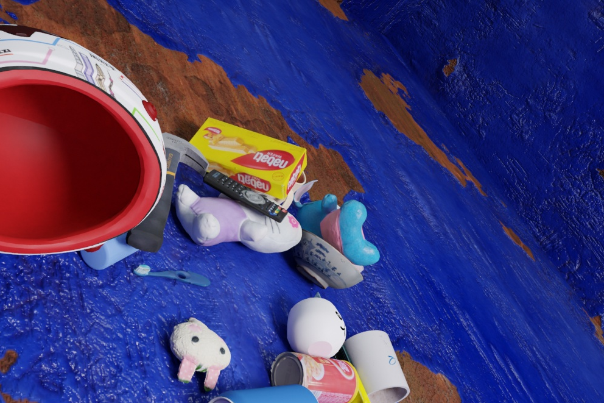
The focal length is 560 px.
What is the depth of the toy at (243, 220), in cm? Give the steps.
Endpoints: (175, 206), (300, 240)
Real span ≈ 21.1 cm
Span in the image = √((300 − 175)² + (240 − 206)²) = 130 px
Depth = focal length × real span ÷ span in the image = 560 × 21.1 ÷ 130 = 90.9 cm
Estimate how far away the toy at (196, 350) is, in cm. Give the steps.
Endpoints: (204, 323), (205, 390)
Real span ≈ 8.5 cm
Span in the image = √((205 − 204)² + (390 − 323)²) = 67 px
Depth = focal length × real span ÷ span in the image = 560 × 8.5 ÷ 67 = 71.0 cm
